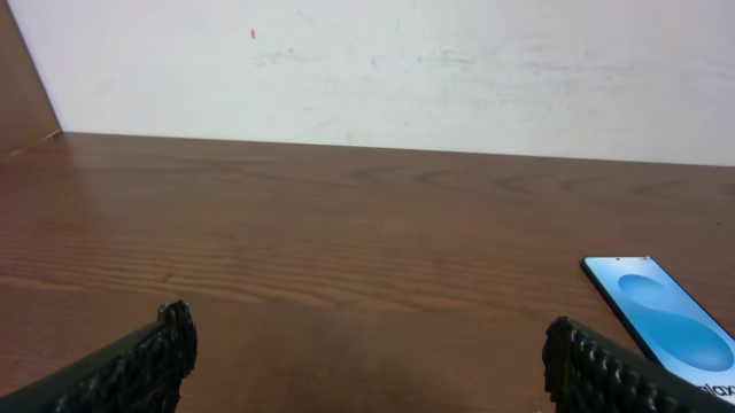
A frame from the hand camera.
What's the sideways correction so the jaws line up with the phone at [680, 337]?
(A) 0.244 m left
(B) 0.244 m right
B
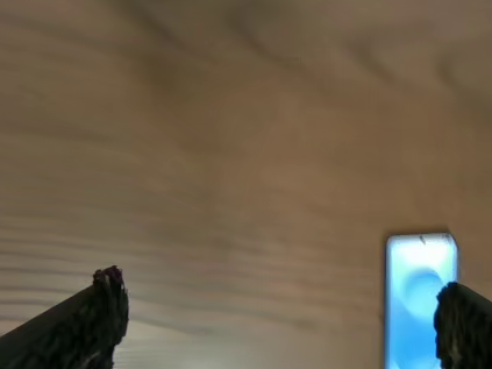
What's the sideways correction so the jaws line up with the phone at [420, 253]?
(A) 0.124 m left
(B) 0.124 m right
B
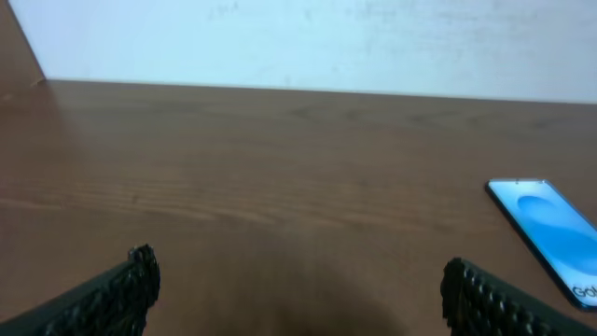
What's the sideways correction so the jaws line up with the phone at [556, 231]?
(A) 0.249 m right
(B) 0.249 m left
A
